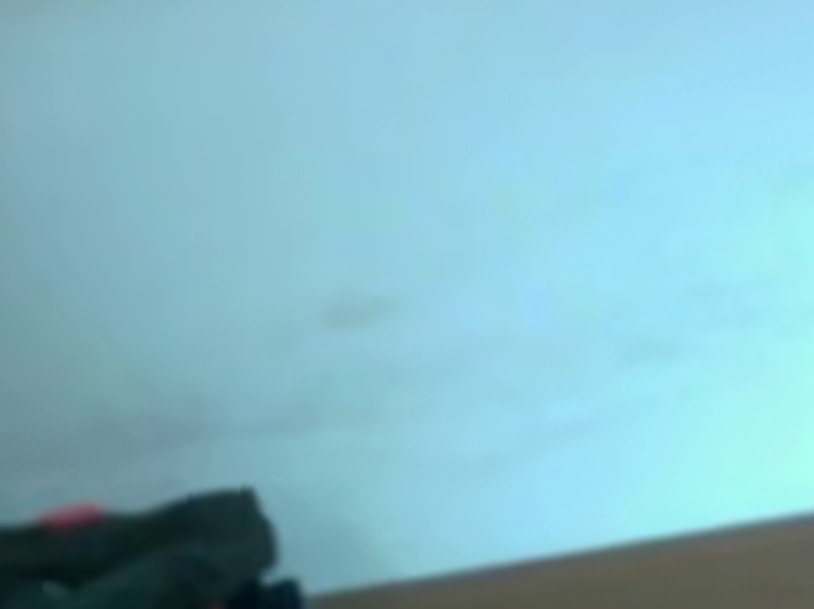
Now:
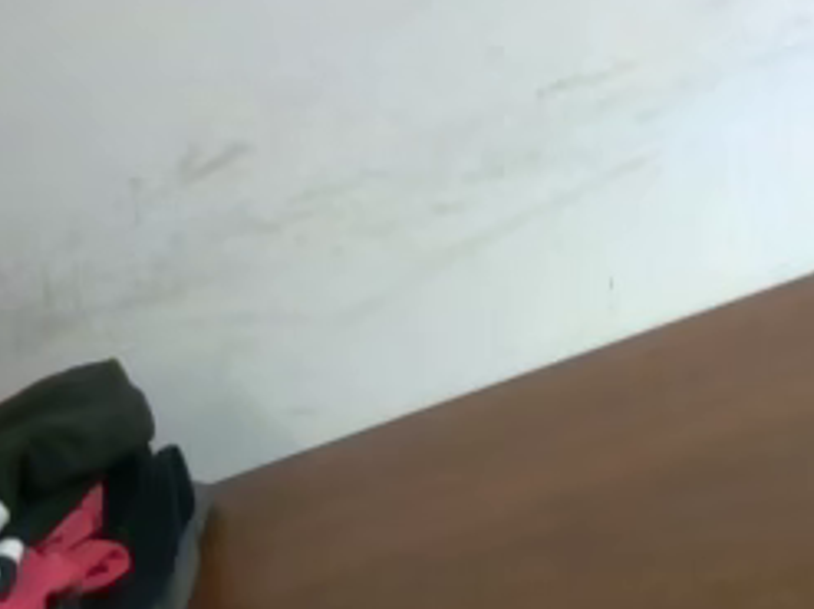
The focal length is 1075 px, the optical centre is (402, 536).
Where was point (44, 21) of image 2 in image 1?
[236, 173]
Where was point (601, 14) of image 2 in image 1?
[749, 239]
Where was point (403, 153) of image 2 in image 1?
[543, 333]
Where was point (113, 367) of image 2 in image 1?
[248, 496]
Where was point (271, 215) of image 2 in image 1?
[411, 370]
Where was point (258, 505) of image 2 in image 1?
out of view
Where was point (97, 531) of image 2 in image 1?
out of view
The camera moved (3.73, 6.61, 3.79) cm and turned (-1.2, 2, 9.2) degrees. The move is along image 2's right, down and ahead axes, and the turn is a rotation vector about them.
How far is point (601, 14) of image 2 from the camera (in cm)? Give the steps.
Match in image 1: (749, 239)
Lens distortion: small
Without the rotation = (749, 239) rotated by (1.2, -2, -9.2) degrees = (657, 169)
Parallax in y = 169 − 14 = 155 px
Pixels from centre = 169 − 536 = -367 px
Depth = (focal length × move down − pixels from centre × move ahead) ÷ parallax = (1075 × 6.61 − (-367) × 3.79) ÷ 155 = (7105.75 − (-1390.93)) ÷ 155 = 8496.68 ÷ 155 = 54.8 cm
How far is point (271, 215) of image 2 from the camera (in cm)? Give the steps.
Match in image 1: (411, 370)
Lens distortion: small
Without the rotation = (411, 370) rotated by (1.2, -2, -9.2) degrees = (345, 351)
Parallax in y = 351 − 215 = 136 px
Pixels from centre = 351 − 536 = -185 px
Depth = (focal length × move down − pixels from centre × move ahead) ÷ parallax = (1075 × 6.61 − (-185) × 3.79) ÷ 136 = (7105.75 − (-701.15)) ÷ 136 = 7806.9 ÷ 136 = 57.4 cm
